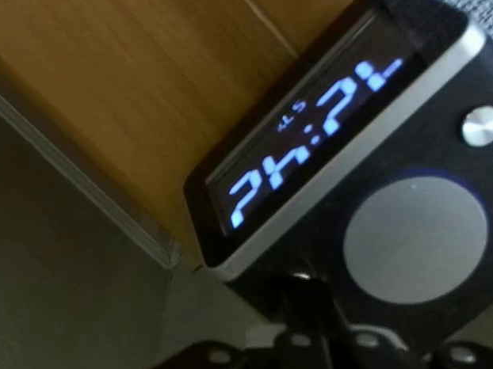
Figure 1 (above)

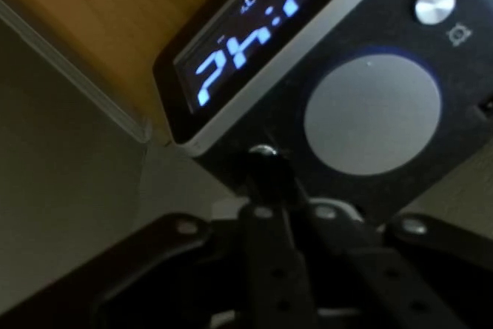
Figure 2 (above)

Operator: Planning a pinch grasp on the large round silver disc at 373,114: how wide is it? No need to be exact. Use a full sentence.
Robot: The large round silver disc at 373,114 has a width of 0.04 m.
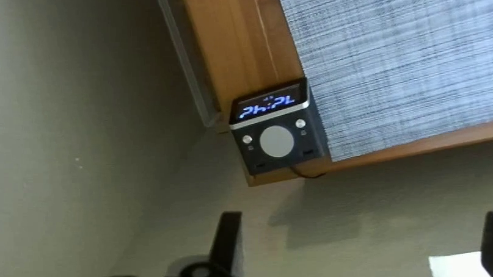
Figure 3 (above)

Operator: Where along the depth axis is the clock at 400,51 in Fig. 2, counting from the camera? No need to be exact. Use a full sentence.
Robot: The camera depth at the clock at 400,51 in Fig. 2 is 0.15 m.
